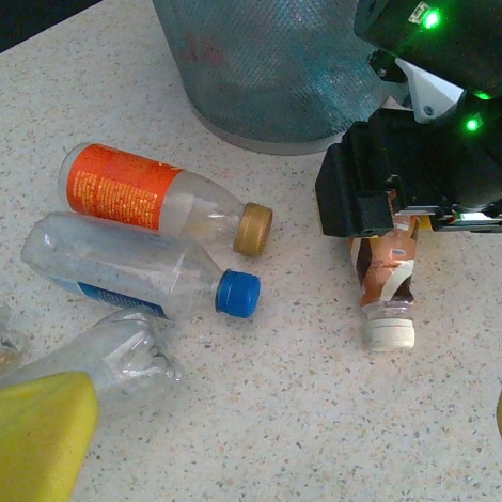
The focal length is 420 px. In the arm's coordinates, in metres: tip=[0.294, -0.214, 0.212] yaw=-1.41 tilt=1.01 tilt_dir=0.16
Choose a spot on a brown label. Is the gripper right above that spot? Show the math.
Brown label: pixel (383, 278)
Where the gripper would land: (295, 458)
Offset right in the image ~ 0.059 m
Offset up in the image ~ 0.106 m
Image right, in the arm's axes = (cos(yaw), sin(yaw)) = (cos(-1.41), sin(-1.41)) = (0.160, -0.987)
Image up, in the arm's axes = (-sin(yaw), cos(yaw)) = (0.987, 0.160)
Move = offset right * image right + offset up * image up = 0.059 * (0.160, -0.987) + 0.106 * (0.987, 0.160) = (0.114, -0.041) m
Target = tip + move = (0.294, -0.214) + (0.114, -0.041) = (0.408, -0.255) m
Distance to move = sqrt(0.114**2 + (-0.041)**2) = 0.121 m
Lined up (within 0.02 m)? 0.121 >= 0.02, so no
